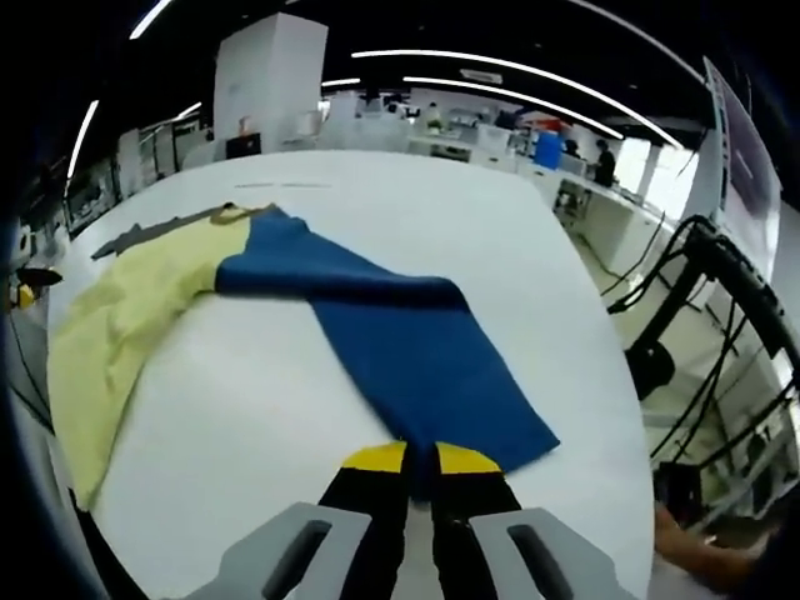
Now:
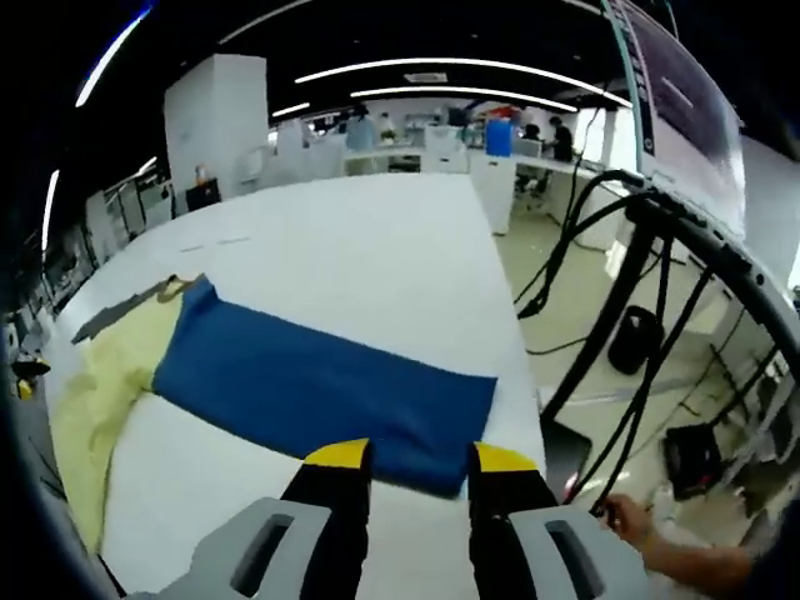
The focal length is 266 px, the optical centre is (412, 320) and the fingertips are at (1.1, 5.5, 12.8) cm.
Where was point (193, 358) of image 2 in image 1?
[268, 275]
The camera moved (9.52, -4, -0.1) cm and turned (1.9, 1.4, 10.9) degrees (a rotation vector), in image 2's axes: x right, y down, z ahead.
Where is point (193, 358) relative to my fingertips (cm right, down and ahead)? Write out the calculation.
Same point in image 1: (268, 275)
Lens distortion: too large to triangulate
Estimated depth ≈ 19.5 cm
Right of the camera ≈ -21.7 cm
Down from the camera ≈ 3.7 cm
From the fingertips = (right, down, depth) - fingertips = (-21.7, 3.7, 19.5) - (1.1, 5.5, 12.8) = (-22.8, -1.8, 6.7) cm
Between the fingers? no
